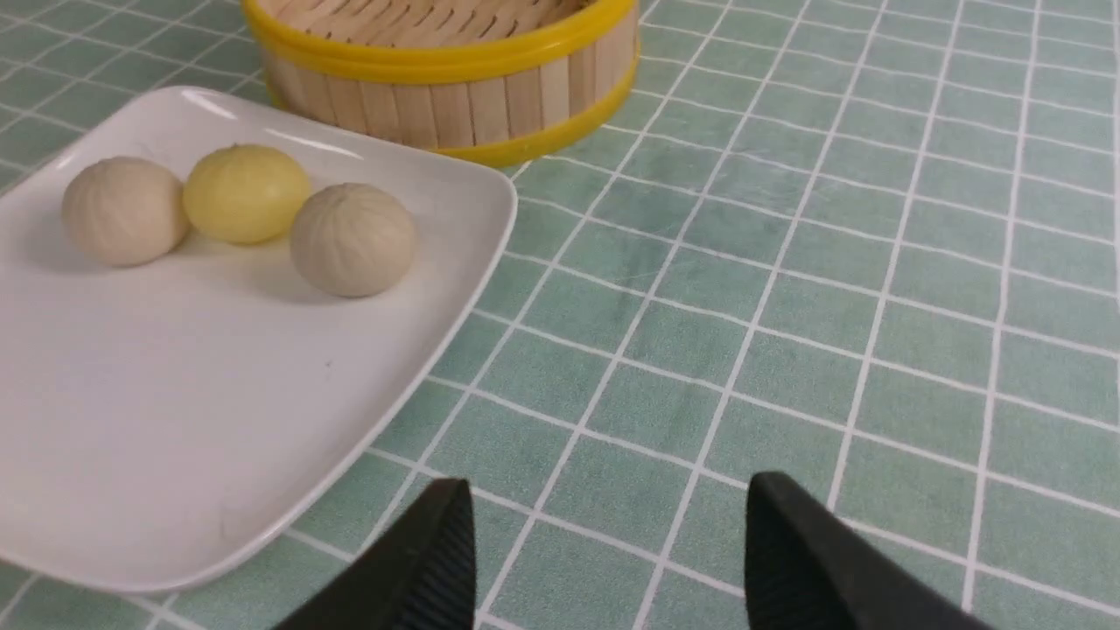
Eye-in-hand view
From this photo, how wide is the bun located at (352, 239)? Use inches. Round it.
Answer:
2
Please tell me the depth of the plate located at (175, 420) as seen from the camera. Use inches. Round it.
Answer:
12
